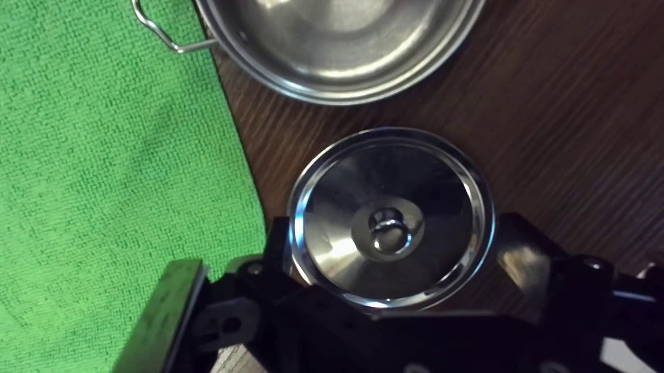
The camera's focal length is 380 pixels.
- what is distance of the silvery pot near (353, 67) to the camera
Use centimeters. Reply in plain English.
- I'd say 15.6 centimeters.
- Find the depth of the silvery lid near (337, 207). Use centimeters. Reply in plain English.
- The depth is 17.8 centimeters.
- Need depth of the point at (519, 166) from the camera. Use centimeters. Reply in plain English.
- Its depth is about 17.1 centimeters.
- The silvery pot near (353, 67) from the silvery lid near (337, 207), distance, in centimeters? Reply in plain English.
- Estimated: 6.3 centimeters.
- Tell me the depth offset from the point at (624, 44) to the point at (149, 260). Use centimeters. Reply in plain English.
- About 4.2 centimeters further away.
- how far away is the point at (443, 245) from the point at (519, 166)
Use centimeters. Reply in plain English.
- 5.0 centimeters or so.
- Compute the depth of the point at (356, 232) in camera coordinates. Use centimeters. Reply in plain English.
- About 18.2 centimeters from the camera.
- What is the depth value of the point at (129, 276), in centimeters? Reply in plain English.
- That's 19.8 centimeters.
